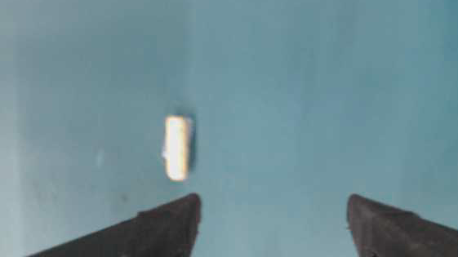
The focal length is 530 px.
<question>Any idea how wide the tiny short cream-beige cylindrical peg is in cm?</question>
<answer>1.0 centimetres.</answer>
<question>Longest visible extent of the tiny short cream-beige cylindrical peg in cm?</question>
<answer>2.7 centimetres.</answer>
